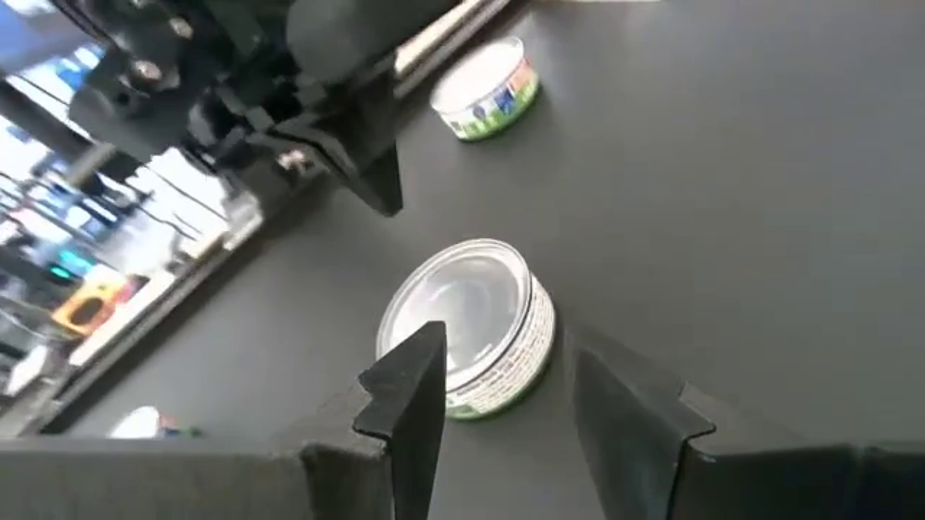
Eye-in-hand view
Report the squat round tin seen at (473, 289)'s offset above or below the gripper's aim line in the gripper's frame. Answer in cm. 2.8 centimetres down.
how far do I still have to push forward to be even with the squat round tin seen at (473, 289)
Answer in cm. 10.0 centimetres forward.
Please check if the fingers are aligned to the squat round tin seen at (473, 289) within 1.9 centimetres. No.
